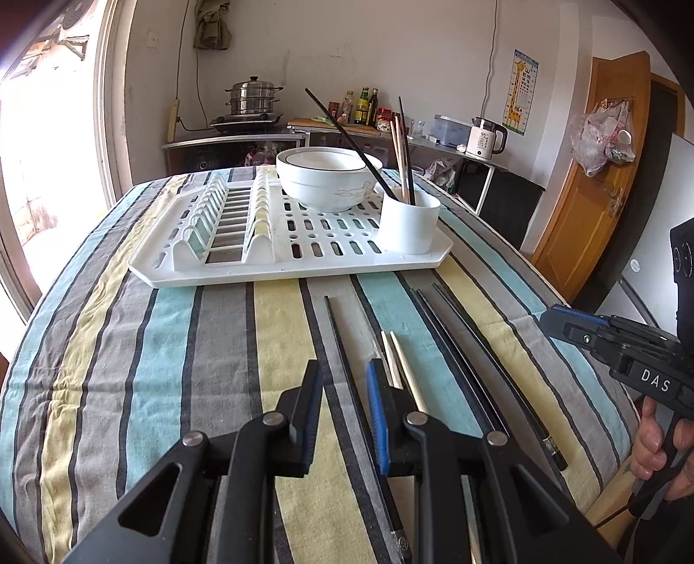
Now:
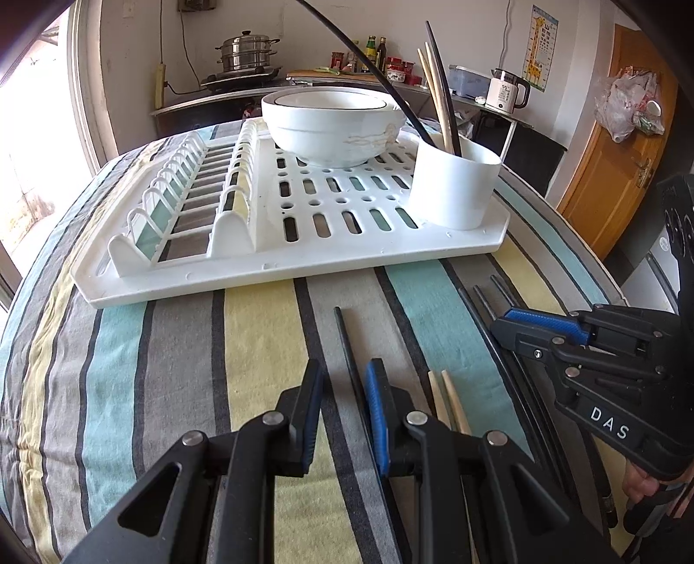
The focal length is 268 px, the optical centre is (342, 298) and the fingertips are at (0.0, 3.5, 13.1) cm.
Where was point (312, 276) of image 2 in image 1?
[310, 277]
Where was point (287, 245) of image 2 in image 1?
[294, 260]
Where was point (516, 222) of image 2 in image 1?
[462, 249]
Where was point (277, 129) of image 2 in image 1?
[287, 182]
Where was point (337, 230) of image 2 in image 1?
[327, 253]
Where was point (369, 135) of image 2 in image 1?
[352, 189]
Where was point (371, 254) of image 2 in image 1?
[348, 266]
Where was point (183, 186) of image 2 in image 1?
[215, 216]
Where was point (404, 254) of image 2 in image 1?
[370, 266]
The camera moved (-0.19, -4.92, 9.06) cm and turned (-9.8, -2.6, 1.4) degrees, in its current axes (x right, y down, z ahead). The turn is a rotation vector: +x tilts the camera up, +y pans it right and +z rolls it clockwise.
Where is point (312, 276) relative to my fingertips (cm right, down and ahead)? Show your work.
In image 1: (310, 277)
Lens distortion: small
With the camera's turn undone = (310, 277) rotated by (9.8, 2.6, -1.4) degrees = (320, 231)
Disparity in y = 231 - 276 = -45 px
Pixels from centre = 231 - 298 = -67 px
Depth = (focal length * move down - pixels from centre * move ahead) / disparity = (268 * (-4.92) - (-67) * 9.06) / (-45) = (-1318.56 - (-607.02)) / (-45) = -711.54 / (-45) = 15.8 cm
Right of the camera = (x - centre x) * depth / focal length = (312 - 342) * 15.8 / 268 = -1.8 cm
Down from the camera = (y - centre y) * depth / focal length = (276 - 298) * 15.8 / 268 = -1.3 cm
From the fingertips = (right, down, depth) - fingertips = (-1.8, -1.3, 15.8) - (0.0, 3.5, 13.1) = (-1.8, -4.8, 2.7) cm
Between the fingers? no
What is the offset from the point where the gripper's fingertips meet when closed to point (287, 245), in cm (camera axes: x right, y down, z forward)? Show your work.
In image 1: (294, 260)
Lens distortion: small
With the camera's turn undone = (294, 260) rotated by (9.8, 2.6, -1.4) degrees = (303, 213)
Disparity in y = 213 - 245 = -32 px
Pixels from centre = 213 - 298 = -85 px
Depth = (focal length * move down - pixels from centre * move ahead) / disparity = (268 * (-4.92) - (-85) * 9.06) / (-32) = (-1318.56 - (-770.1)) / (-32) = -548.46 / (-32) = 17.1 cm
Right of the camera ~ -3.7 cm
Down from the camera ~ -3.5 cm
From the fingertips = (right, down, depth) - fingertips = (-3.7, -3.5, 17.1) - (0.0, 3.5, 13.1) = (-3.7, -7.0, 4.0) cm
Between the fingers? no
